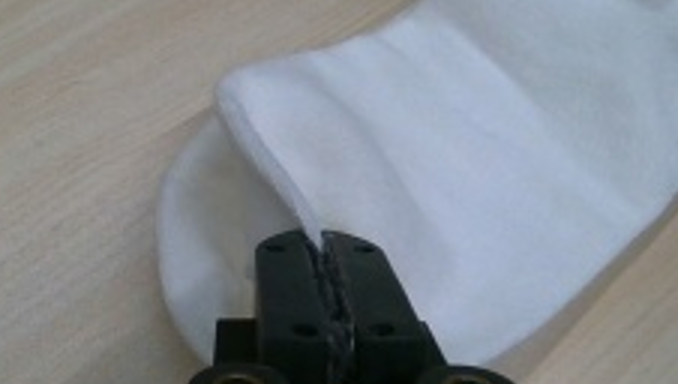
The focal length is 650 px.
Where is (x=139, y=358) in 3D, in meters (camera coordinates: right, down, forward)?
(-0.039, 0.032, 0.121)

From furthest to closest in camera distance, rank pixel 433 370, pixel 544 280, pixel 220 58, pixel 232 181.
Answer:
pixel 220 58, pixel 544 280, pixel 232 181, pixel 433 370

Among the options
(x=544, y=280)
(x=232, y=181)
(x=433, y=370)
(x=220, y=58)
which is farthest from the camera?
(x=220, y=58)

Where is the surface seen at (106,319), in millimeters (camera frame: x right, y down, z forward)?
(-46, 25, 123)

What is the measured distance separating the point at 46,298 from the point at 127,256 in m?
0.018

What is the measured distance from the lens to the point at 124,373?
11.9 centimetres

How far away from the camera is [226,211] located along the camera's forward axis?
0.116 meters

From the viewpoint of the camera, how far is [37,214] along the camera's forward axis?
13.0 centimetres

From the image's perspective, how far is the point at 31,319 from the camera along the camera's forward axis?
119 millimetres

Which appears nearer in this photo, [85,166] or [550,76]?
[85,166]

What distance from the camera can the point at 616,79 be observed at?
0.177 metres

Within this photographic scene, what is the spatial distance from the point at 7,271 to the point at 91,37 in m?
0.065

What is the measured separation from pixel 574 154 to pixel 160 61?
103 millimetres

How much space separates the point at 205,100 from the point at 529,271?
0.273 feet

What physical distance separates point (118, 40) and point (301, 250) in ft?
0.302

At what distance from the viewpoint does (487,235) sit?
0.465 ft

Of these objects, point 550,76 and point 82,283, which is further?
point 550,76

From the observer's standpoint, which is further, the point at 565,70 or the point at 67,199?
the point at 565,70

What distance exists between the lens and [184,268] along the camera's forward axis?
0.372ft

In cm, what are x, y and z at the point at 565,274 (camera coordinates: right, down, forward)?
(4.8, 1.8, 14.5)

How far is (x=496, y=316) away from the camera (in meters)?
0.131

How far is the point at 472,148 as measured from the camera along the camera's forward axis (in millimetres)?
157

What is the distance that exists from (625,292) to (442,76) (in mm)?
67
